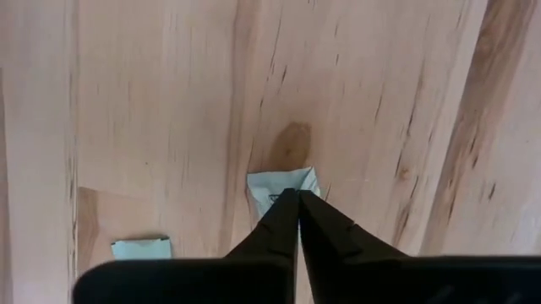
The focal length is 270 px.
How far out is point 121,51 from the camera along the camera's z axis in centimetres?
13.9

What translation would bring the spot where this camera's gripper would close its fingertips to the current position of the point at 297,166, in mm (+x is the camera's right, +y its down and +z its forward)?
(0, -12, 25)

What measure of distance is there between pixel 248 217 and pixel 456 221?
9.9 centimetres

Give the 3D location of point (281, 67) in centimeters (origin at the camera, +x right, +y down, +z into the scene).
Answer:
(0.3, -4.0, 12.8)

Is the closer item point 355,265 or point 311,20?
point 355,265

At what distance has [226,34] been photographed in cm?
12.9

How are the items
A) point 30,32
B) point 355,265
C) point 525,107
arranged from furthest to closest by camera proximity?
point 30,32
point 525,107
point 355,265

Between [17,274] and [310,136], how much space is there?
0.683ft

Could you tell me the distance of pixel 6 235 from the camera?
0.17 meters

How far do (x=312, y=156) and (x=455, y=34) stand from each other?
8.0 cm

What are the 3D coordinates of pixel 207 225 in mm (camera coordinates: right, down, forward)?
(-37, 40, 147)

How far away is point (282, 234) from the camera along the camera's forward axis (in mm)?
68

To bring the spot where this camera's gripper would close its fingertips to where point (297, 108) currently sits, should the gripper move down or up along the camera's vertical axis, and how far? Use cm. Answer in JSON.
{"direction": "up", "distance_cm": 3.9}

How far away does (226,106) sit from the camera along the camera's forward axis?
5.32 inches

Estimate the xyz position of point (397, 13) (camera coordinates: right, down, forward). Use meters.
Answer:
(0.052, -0.060, 0.116)

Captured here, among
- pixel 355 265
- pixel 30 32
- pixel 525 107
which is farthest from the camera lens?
pixel 30 32

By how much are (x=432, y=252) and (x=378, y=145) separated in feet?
0.19

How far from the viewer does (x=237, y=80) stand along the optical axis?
13.2 centimetres

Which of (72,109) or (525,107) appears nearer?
(525,107)

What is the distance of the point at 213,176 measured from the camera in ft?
0.47

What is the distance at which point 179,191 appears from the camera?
5.77 inches

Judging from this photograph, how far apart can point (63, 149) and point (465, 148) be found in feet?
0.68

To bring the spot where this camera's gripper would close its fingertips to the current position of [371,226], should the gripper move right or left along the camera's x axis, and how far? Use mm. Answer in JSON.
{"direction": "right", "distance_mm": 36}

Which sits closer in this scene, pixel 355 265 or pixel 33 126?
pixel 355 265

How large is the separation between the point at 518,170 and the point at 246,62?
5.14 inches

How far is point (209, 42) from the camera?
0.431 feet

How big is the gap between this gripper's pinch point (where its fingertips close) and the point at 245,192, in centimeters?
4.1
